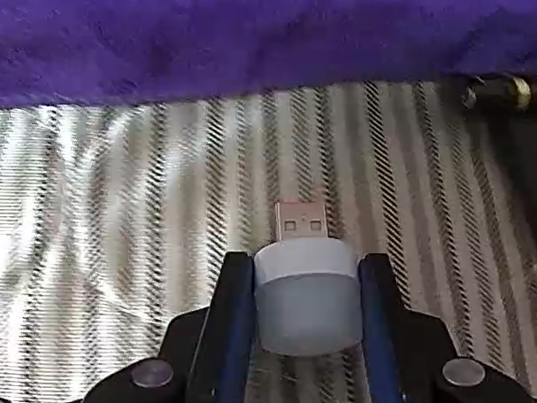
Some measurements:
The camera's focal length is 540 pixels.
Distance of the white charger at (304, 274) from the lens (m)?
Estimated at 0.107 m.
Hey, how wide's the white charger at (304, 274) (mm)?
Around 21 mm across.
